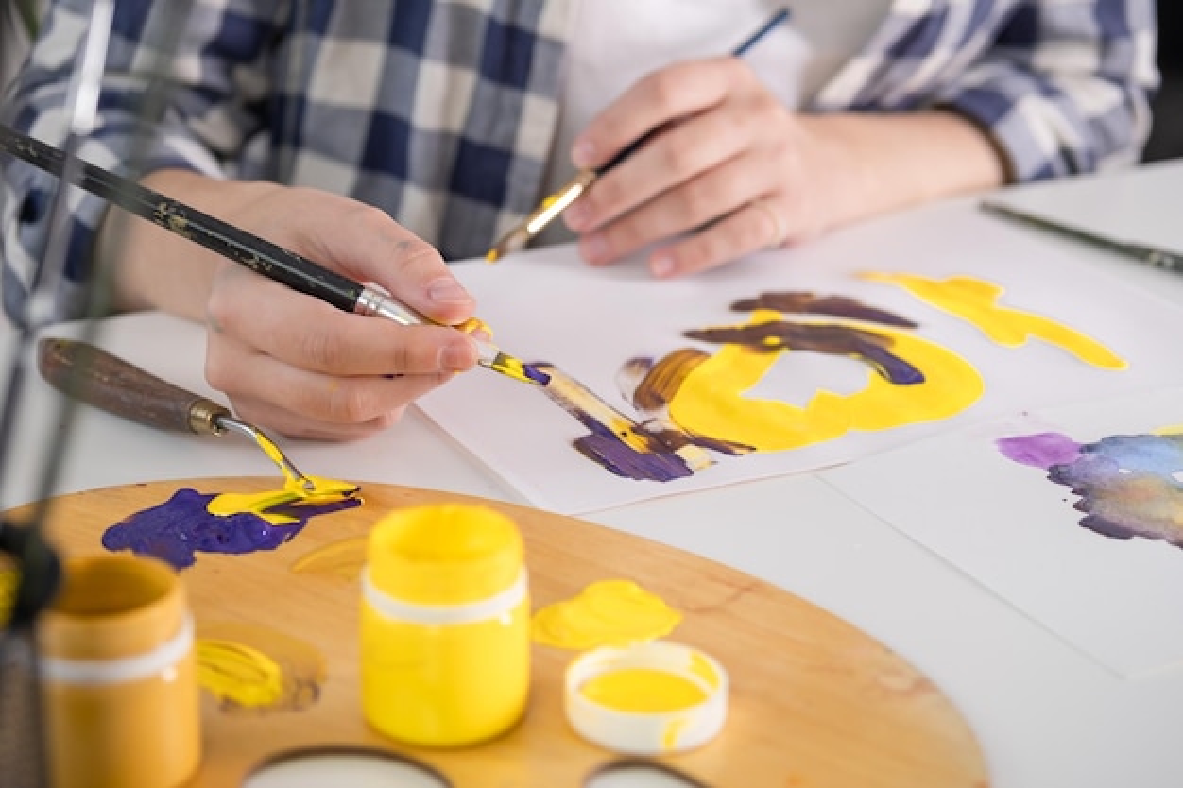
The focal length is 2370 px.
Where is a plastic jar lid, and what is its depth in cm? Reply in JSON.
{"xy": [647, 698], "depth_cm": 59.1}
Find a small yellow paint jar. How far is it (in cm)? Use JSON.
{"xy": [445, 626], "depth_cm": 56.1}
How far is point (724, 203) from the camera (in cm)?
88.1
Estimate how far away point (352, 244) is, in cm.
71.3
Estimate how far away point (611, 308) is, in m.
0.827
